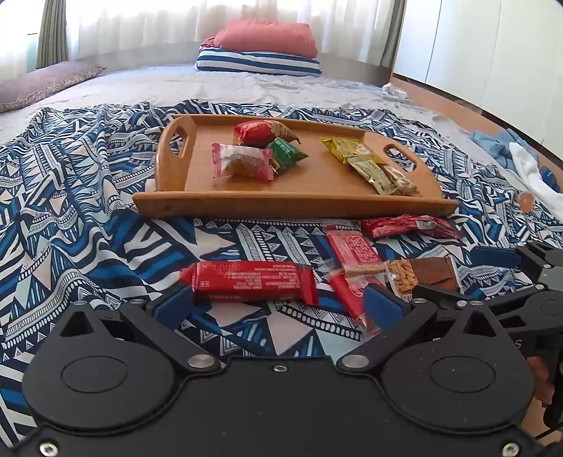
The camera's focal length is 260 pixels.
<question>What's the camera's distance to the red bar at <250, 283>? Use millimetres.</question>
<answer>162 millimetres</answer>
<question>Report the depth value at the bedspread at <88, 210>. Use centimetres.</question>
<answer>19.1 centimetres</answer>
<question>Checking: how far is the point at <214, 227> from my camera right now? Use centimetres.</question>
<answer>22.3 centimetres</answer>
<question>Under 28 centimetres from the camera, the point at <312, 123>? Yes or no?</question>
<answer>no</answer>
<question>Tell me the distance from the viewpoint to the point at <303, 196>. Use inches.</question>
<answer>9.4 inches</answer>
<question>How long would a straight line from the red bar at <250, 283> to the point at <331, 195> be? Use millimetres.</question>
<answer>125 millimetres</answer>
